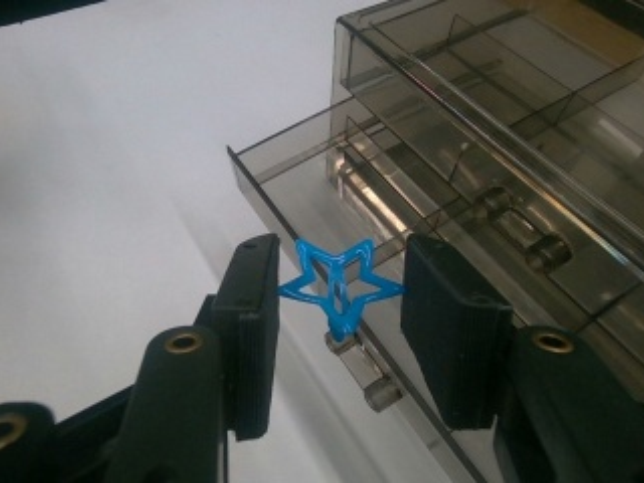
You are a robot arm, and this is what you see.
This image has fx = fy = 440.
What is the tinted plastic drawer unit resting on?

A white surface

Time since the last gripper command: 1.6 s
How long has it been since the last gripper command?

1.6 seconds

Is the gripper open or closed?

The gripper is partly open, with its fingers on either side of an object.

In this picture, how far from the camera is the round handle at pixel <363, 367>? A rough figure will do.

The distance from the camera to the round handle at pixel <363, 367> is 16 cm.

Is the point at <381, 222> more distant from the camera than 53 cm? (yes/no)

No.

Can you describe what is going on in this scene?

Two black gripper fingers reach in from the bottom of the view, with a blue star-shaped object between them. Behind it is a clear, smoky-tinted plastic drawer unit with one drawer pulled out, standing on a white surface.

